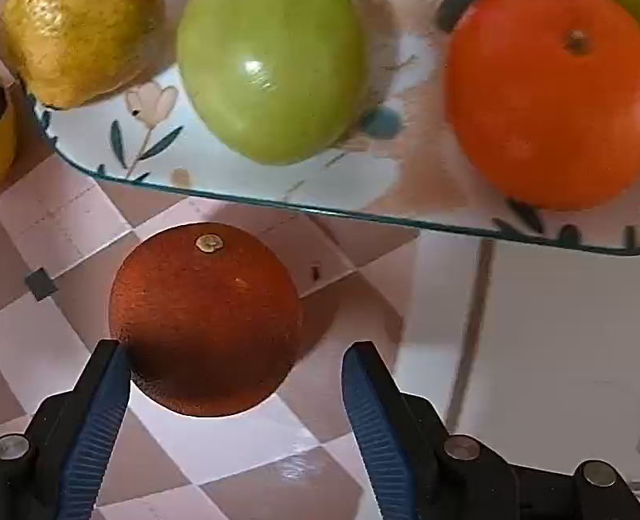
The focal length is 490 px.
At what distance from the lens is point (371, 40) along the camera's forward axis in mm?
150

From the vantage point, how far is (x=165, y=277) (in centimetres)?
10.1

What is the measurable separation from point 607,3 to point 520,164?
49mm

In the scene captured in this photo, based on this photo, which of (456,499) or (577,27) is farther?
(577,27)

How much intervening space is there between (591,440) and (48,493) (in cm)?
15.8

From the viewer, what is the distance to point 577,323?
0.144 m

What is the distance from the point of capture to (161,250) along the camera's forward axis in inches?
4.21

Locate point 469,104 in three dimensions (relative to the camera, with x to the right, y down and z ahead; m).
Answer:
(0.036, -0.036, 0.109)

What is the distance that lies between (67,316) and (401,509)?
15.5 centimetres

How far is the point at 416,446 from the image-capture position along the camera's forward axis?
8.0cm

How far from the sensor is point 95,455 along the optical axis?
0.266ft

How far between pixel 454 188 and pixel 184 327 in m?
0.082

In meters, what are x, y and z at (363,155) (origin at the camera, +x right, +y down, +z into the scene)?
(0.013, -0.031, 0.144)

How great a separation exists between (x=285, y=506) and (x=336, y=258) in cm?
8.9

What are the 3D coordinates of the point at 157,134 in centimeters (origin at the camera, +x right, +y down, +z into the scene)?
(-5.4, -4.2, 15.6)

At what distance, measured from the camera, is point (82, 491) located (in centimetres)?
7.1

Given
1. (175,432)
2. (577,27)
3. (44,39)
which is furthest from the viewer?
(175,432)

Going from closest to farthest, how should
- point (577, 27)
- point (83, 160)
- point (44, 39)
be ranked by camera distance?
point (577, 27)
point (44, 39)
point (83, 160)

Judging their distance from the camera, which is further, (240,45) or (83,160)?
(83,160)

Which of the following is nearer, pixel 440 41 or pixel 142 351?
pixel 142 351

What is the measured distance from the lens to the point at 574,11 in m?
0.093

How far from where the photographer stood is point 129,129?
15.7 centimetres

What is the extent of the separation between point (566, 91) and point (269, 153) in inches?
2.95
